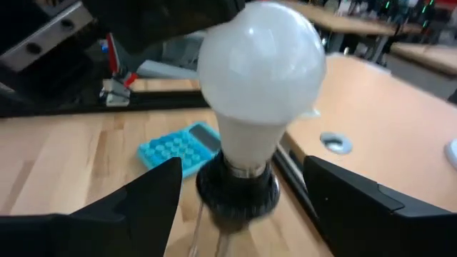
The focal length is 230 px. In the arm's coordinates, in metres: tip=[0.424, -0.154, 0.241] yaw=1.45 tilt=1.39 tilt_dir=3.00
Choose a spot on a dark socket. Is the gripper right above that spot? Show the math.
Dark socket: at (238, 187)
Where the gripper would land: (248, 168)
Gap right in the image ≈ 0.000 m
Gap up in the image ≈ 0.016 m, ignoring height (the point only appears below the landing spot because of the viewpoint)
Image right, in the arm's axes = (cos(yaw), sin(yaw)) = (cos(1.45), sin(1.45)) = (0.121, 0.993)
Image up, in the arm's axes = (-sin(yaw), cos(yaw)) = (-0.993, 0.121)
Move = gap right × image right + gap up × image up = 0.000 × (0.121, 0.993) + 0.016 × (-0.993, 0.121) = (-0.016, 0.002) m
Target = tip + move = (0.424, -0.154) + (-0.016, 0.002) = (0.408, -0.152) m
Length of the move = √((-0.016)² + 0.002²) = 0.016 m
Lined up (within 0.02 m)? 0.016 < 0.02, so yes
